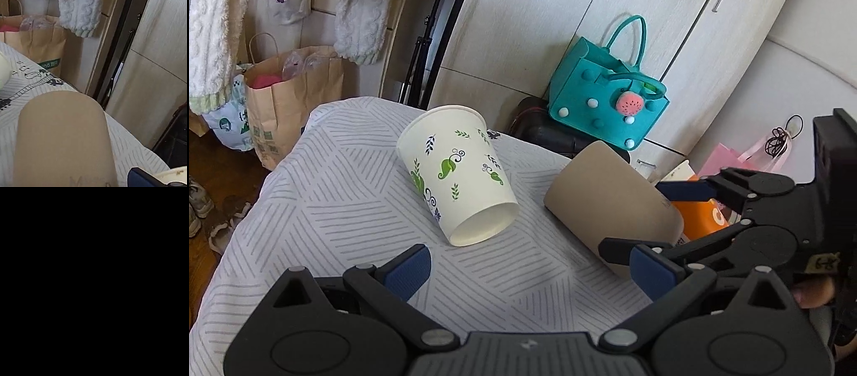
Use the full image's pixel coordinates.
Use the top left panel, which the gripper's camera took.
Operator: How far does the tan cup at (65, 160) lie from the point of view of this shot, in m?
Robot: Depth: 0.128 m.
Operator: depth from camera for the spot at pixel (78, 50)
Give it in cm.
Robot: Roughly 118.7 cm from the viewpoint.
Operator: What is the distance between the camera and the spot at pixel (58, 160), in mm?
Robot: 127 mm.
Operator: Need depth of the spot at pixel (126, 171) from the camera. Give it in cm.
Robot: Around 23.2 cm.
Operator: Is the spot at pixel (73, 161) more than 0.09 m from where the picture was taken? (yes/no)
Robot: yes
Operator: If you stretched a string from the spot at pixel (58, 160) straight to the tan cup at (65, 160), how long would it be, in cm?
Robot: Around 0.4 cm.
